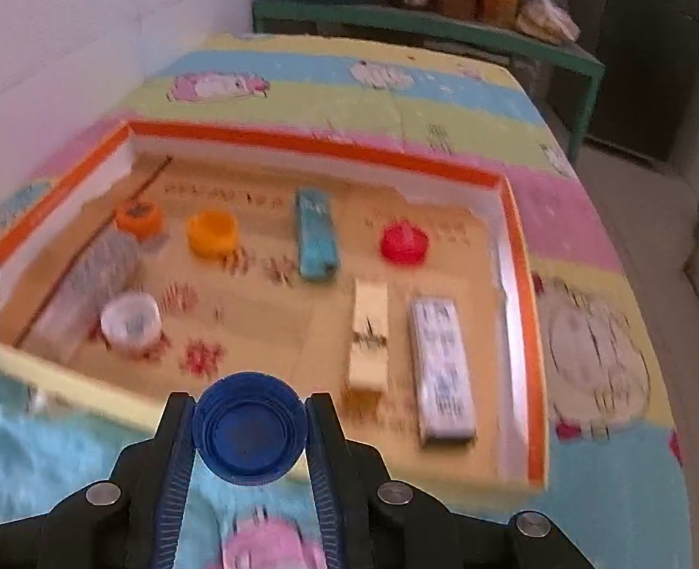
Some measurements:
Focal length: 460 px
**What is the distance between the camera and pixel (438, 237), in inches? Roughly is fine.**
12 inches

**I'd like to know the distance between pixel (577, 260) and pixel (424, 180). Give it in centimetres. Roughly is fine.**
13 centimetres

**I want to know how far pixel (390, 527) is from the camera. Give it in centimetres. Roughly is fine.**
7 centimetres

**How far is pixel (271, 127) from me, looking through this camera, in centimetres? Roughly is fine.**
40 centimetres

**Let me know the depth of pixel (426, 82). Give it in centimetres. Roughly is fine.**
55 centimetres

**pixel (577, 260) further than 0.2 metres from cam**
Yes

